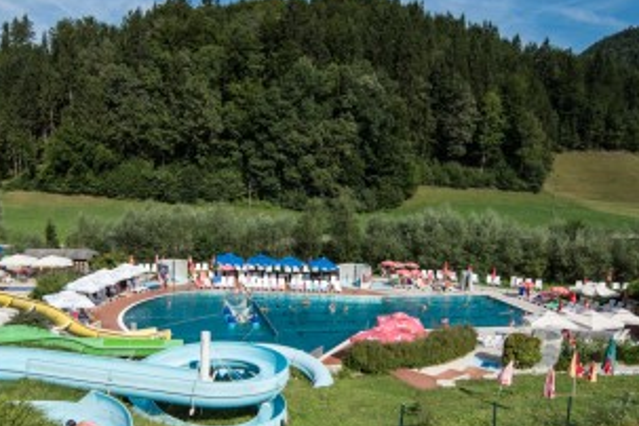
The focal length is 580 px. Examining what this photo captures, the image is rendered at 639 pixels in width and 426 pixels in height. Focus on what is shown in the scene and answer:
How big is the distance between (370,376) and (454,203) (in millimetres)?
47894

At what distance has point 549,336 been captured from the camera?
83.0ft

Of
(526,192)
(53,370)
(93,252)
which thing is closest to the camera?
(53,370)

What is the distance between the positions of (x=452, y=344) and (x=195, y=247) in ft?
70.4

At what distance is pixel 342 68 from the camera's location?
2801 inches

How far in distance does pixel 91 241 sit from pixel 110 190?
25275 millimetres

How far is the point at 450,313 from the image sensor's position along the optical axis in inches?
1245

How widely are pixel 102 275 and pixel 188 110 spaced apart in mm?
43062

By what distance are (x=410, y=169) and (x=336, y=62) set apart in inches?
723

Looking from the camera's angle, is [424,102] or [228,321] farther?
[424,102]

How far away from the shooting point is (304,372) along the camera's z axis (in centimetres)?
1859

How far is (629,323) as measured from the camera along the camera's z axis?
23219mm

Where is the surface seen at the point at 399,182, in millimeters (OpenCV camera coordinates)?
(8522, -3179, 65726)

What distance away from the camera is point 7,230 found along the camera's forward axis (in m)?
39.0

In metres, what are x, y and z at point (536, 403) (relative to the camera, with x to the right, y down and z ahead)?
(5.54, 4.95, 15.28)

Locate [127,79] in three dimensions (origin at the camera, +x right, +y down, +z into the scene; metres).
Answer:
(-22.79, -15.67, 68.35)

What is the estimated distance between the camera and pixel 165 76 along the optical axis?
70810 mm

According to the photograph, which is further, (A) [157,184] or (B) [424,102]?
(B) [424,102]

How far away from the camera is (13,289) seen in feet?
91.5

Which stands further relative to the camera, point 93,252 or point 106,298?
point 93,252

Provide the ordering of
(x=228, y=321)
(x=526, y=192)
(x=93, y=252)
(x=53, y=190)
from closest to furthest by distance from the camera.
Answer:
(x=228, y=321)
(x=93, y=252)
(x=53, y=190)
(x=526, y=192)

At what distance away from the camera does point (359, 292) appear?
34.5 m

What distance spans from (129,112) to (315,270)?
3996cm
